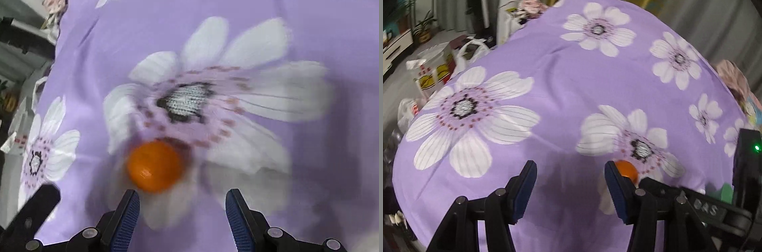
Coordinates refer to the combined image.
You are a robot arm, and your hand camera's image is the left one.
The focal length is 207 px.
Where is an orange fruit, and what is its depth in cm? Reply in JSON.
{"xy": [153, 166], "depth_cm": 15.9}
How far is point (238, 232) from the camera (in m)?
0.091
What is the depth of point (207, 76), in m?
0.181
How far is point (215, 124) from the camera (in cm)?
16.9
